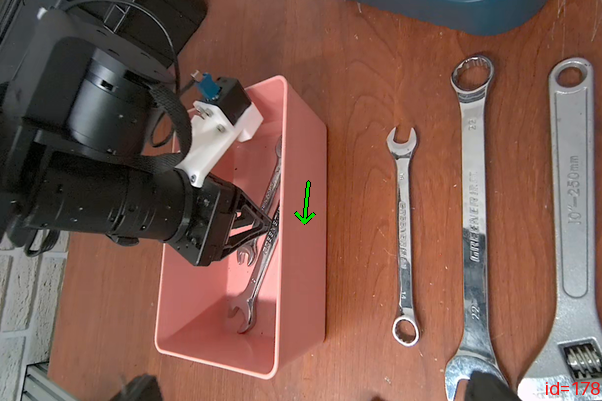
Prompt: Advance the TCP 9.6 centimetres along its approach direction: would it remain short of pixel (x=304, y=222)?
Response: Yes.

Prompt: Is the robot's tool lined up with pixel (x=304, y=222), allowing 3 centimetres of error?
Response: No.

